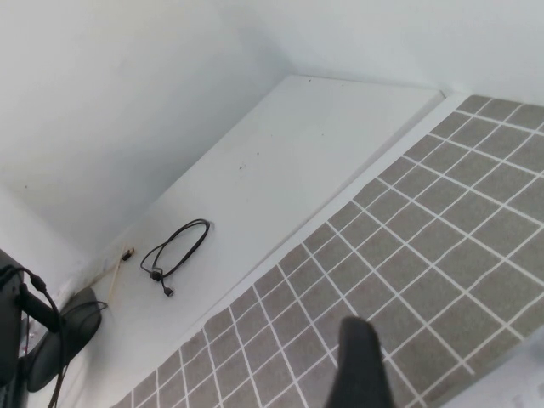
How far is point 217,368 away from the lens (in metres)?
0.528

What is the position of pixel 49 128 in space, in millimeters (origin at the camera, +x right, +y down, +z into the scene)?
(-500, -197, 1177)

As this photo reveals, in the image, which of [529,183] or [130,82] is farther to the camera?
[130,82]

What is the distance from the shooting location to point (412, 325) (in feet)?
1.280

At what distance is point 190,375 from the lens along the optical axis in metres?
0.554

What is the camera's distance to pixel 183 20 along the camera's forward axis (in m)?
1.137

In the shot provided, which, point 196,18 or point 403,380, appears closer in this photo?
point 403,380

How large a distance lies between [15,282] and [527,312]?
791 millimetres

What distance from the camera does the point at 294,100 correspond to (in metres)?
1.012

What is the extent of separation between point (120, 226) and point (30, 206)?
0.211 meters

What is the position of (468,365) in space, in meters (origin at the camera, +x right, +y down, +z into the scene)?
(0.128, 0.097, 0.334)

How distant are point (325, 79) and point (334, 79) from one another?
0.039 metres

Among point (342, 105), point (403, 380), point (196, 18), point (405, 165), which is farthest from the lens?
point (196, 18)

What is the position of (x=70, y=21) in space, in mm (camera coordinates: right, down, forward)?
(-420, -407, 1091)

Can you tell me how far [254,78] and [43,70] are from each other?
463 millimetres

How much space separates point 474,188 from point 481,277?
105mm

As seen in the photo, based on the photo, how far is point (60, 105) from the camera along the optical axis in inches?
45.69

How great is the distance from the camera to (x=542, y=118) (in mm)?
457

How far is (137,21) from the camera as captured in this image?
111.9 centimetres

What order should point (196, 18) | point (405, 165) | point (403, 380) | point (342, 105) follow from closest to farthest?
point (403, 380), point (405, 165), point (342, 105), point (196, 18)

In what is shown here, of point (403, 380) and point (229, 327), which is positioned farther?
point (229, 327)

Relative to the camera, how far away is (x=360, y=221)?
540 mm

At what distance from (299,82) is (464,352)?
2.721 ft
